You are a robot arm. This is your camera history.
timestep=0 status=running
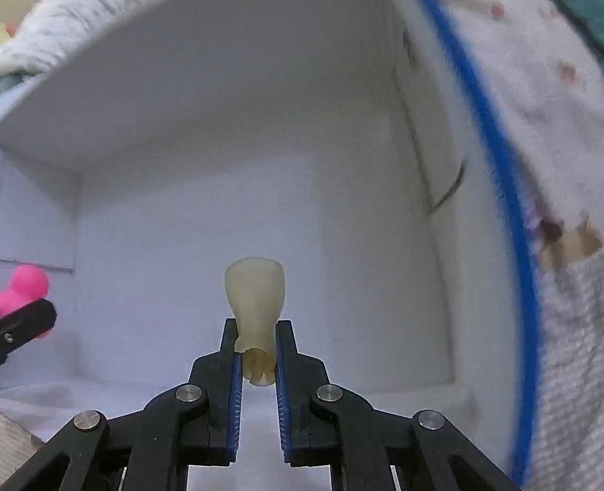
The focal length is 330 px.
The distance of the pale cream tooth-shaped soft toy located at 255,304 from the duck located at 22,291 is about 156 mm.
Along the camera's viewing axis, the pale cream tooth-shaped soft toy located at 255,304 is 119 mm out.
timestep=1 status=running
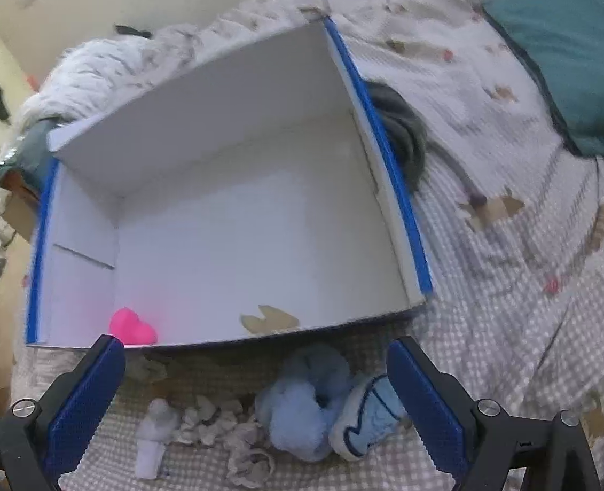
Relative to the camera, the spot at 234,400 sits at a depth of 246 mm.
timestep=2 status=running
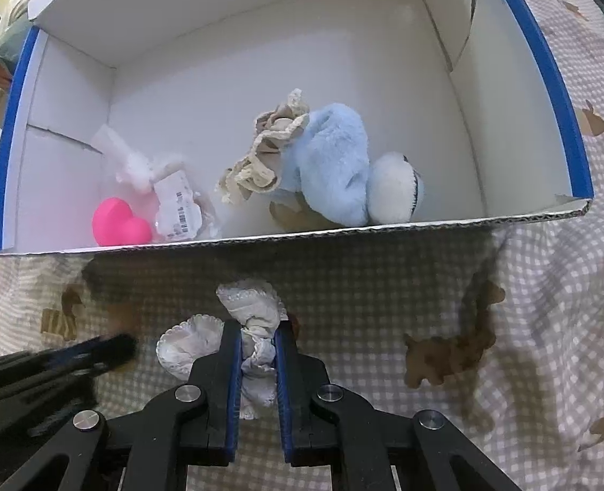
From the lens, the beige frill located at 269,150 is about 134 mm away.
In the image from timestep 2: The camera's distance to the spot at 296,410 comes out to 75 mm.
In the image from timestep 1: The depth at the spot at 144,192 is 385 mm.
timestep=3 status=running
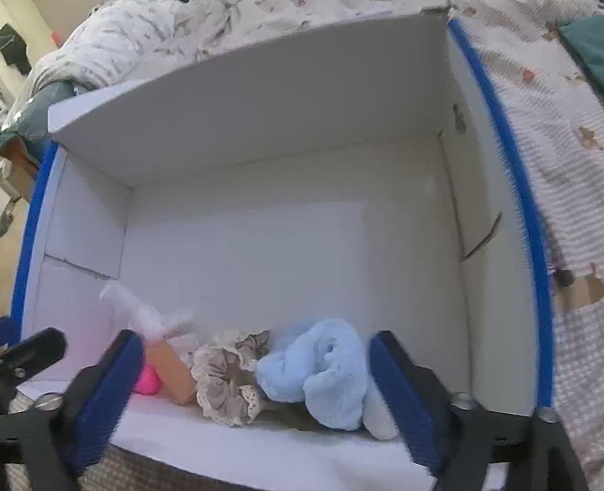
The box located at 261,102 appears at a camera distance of 222 mm.
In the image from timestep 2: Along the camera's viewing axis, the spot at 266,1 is 231 mm out.
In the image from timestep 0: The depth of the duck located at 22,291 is 147 mm.
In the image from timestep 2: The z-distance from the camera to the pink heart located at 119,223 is 225 mm.
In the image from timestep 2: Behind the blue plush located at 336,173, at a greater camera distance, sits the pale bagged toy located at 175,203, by 92 mm.
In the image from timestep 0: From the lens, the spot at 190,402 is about 71 mm away.
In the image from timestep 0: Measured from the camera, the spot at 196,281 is 232 mm away.
